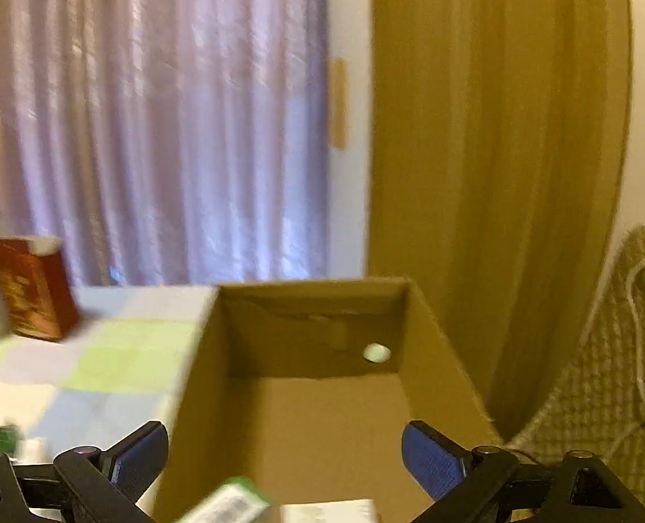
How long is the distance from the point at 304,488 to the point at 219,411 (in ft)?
0.380

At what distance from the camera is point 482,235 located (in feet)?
2.319

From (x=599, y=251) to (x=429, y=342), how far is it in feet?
1.900

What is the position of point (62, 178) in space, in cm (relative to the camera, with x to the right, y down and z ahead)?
(-94.3, -34.1, 135.8)

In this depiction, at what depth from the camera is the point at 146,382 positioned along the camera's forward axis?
47.7 cm

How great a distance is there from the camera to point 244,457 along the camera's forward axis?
37.9 centimetres

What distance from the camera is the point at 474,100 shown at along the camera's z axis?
24.34 inches

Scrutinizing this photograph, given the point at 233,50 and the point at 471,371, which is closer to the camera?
the point at 471,371

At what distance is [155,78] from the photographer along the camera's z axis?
1331 millimetres

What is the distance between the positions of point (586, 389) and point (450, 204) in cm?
41.7

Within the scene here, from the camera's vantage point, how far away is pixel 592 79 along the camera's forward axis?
23.68 inches

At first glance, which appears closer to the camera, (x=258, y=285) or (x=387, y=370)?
(x=258, y=285)

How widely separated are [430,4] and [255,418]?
630 mm

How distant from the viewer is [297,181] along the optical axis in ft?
4.923

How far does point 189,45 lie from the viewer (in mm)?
1305

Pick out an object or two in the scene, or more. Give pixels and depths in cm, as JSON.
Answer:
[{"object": "padded chair", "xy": [637, 380], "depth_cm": 52.7}, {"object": "green carton", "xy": [225, 511], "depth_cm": 20.2}, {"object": "box", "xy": [317, 397], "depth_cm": 46.6}]

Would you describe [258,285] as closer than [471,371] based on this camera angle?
Yes

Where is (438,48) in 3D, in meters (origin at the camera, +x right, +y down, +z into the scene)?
(0.182, -0.332, 0.587)
